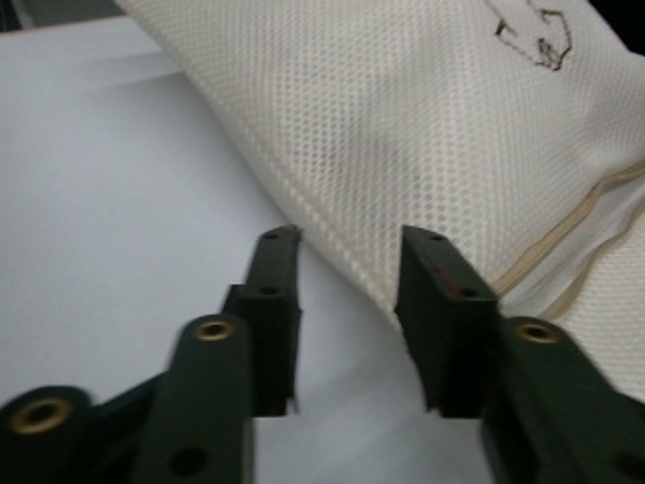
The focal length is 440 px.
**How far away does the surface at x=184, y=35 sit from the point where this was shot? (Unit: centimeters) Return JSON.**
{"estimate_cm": 21.3}

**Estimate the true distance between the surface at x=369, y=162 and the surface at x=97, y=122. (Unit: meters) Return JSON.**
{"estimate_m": 0.188}

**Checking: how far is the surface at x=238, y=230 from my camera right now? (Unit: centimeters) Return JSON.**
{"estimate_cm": 20.5}

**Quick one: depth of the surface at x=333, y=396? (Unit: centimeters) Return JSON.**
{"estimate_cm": 15.0}

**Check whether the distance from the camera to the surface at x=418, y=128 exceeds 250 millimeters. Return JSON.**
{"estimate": false}

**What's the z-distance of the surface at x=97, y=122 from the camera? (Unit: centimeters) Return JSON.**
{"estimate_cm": 26.5}

